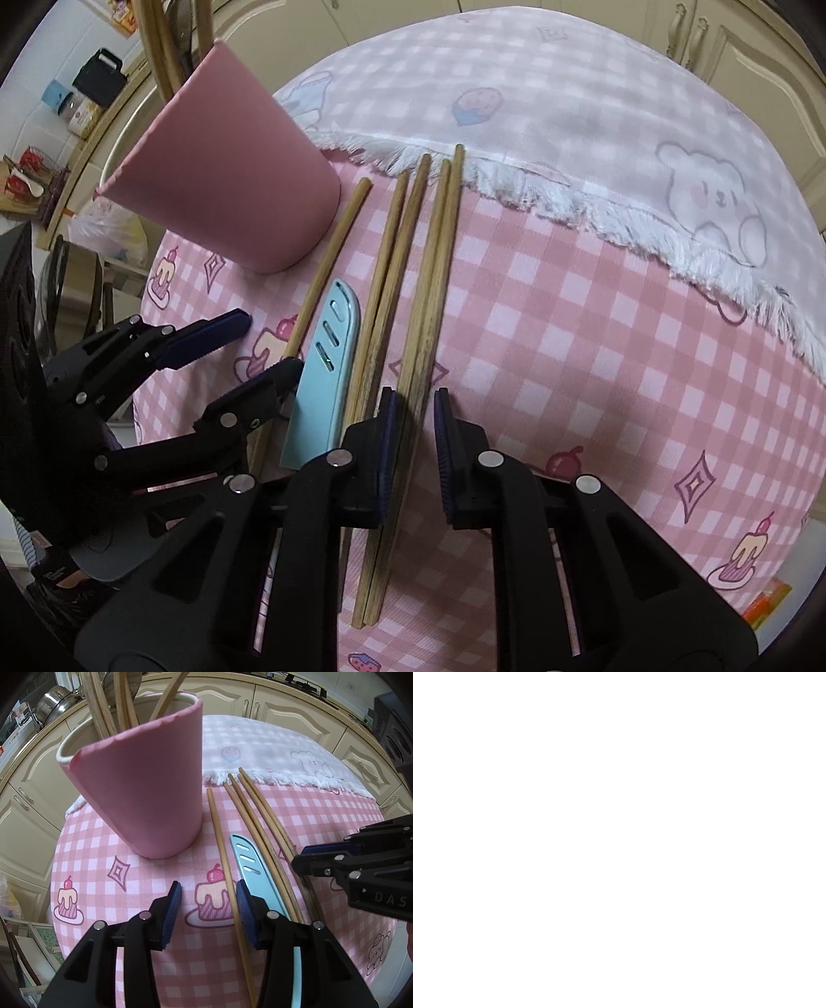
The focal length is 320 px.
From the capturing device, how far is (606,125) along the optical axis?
0.413ft

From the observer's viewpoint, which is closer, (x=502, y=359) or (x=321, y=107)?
(x=502, y=359)

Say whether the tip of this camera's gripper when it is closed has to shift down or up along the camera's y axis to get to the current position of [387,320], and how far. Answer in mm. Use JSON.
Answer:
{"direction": "up", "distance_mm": 36}

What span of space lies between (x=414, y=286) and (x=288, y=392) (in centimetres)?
8.0

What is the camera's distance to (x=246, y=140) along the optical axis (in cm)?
9.6

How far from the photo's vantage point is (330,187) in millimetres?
154

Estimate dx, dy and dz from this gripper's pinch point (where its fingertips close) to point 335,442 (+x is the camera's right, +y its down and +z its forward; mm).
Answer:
(-37, 19, 3)

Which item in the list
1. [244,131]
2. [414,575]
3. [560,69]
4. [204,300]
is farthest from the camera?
[204,300]

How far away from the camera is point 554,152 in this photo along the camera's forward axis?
13.2 centimetres

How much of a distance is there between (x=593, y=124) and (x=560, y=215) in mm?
67

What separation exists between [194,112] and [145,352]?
0.115 m

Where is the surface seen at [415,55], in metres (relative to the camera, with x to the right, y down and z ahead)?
(0.000, -0.192, 0.175)

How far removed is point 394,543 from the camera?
121 millimetres

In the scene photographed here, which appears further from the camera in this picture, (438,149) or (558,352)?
(438,149)

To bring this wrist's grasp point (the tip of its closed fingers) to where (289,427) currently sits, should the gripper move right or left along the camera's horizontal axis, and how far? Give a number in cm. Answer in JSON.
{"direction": "left", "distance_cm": 6.2}

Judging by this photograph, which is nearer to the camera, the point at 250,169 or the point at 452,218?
the point at 250,169

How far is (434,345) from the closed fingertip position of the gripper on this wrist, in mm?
26

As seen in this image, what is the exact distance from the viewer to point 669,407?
100 millimetres

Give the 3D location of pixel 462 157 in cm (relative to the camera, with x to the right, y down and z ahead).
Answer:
(2.3, -8.0, 14.3)

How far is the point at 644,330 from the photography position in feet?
0.359

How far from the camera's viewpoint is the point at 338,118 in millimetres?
177

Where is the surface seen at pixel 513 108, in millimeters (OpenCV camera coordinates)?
(54, -116, 143)

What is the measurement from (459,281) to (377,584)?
153 mm

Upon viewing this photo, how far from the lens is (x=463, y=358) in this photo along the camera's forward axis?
5.11 inches

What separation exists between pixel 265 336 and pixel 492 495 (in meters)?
0.141

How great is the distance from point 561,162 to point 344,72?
0.600 ft

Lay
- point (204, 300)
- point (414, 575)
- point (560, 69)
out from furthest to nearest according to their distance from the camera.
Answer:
1. point (204, 300)
2. point (560, 69)
3. point (414, 575)
